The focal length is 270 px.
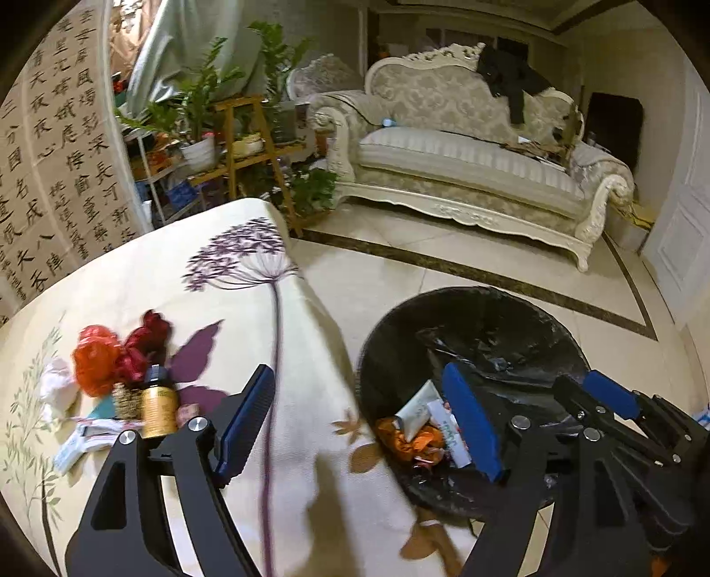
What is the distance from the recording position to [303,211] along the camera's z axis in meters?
1.35

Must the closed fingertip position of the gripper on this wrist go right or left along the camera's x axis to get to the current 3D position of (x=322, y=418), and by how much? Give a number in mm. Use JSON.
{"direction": "left", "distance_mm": 20}

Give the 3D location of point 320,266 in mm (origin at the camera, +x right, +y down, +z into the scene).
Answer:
(-175, -145, 1240)

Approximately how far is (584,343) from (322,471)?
127.5 centimetres

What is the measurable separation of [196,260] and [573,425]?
436 mm

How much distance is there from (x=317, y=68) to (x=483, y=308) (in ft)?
11.30

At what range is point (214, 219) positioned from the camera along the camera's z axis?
31.6 centimetres

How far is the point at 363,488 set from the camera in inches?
4.43

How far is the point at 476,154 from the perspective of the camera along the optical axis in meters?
1.14

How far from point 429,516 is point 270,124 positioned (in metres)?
1.32

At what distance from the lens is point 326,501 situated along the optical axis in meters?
0.11

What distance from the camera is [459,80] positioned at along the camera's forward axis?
132.8 centimetres

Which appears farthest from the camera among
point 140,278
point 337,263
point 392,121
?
point 392,121

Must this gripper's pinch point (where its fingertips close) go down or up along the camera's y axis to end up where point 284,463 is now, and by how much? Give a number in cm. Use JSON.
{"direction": "down", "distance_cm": 5.3}

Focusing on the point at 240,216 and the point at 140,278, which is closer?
the point at 140,278

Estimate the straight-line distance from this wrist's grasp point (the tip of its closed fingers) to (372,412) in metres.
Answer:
0.14

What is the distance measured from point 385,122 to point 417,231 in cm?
81.2

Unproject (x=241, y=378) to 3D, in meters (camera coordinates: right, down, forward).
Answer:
(-0.075, 0.052, 0.158)

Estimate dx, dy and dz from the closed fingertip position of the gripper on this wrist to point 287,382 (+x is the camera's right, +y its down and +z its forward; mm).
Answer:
(-43, 17, 27)

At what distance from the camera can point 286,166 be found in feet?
6.49

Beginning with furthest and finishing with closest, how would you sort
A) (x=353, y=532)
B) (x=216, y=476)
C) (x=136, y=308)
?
(x=136, y=308) → (x=353, y=532) → (x=216, y=476)

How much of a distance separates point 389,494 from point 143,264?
13.56 inches

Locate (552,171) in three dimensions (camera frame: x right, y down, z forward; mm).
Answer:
(999, -654, 1025)

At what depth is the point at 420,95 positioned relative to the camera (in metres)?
1.48

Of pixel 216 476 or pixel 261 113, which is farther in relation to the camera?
pixel 261 113

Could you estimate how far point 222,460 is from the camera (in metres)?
0.06

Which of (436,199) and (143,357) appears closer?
(143,357)
